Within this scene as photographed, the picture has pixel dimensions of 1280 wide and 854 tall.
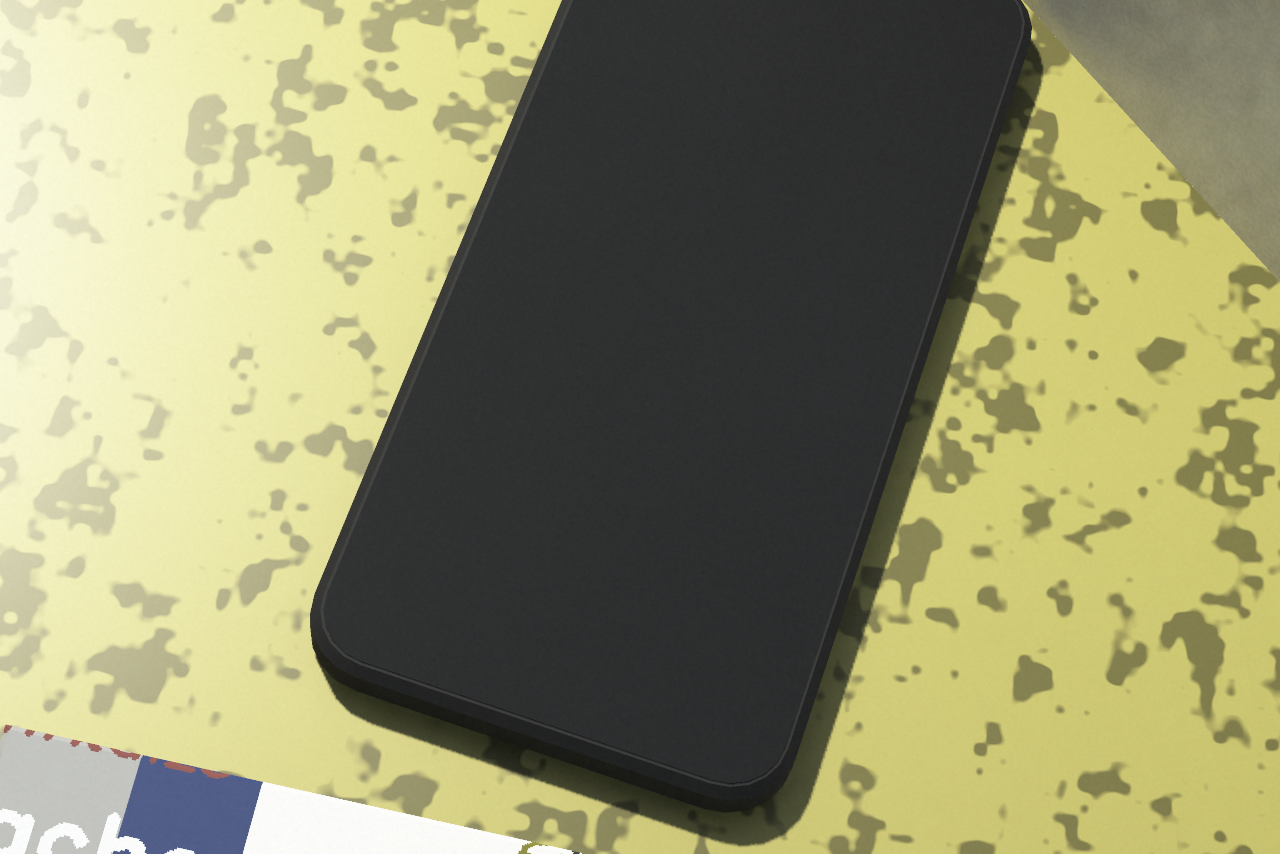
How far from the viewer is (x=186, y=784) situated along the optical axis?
369 millimetres

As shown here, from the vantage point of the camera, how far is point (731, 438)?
499 mm

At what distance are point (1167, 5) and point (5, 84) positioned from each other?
18.7cm

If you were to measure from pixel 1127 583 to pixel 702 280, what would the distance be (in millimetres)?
81

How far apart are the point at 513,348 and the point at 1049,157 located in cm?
9.9

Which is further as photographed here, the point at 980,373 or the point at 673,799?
the point at 980,373

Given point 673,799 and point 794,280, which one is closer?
point 673,799

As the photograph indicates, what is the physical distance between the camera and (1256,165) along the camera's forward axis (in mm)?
518

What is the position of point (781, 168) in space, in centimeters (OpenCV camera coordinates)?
(2.3, -4.1, 52.2)

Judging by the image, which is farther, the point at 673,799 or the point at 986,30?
the point at 986,30

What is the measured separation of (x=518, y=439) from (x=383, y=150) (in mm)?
61

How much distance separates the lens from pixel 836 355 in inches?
19.96

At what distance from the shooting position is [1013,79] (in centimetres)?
53.5

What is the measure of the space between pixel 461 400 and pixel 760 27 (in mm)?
86

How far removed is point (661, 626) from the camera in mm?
483

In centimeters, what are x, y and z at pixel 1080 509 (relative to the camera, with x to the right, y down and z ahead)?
(6.9, 1.3, 50.8)

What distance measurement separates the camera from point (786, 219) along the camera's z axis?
0.518 m

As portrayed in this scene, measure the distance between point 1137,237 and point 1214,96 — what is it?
28 millimetres

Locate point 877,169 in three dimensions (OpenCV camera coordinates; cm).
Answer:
(3.8, -4.1, 52.4)

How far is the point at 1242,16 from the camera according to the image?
0.499 metres

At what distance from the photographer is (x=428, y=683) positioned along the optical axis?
18.73 inches
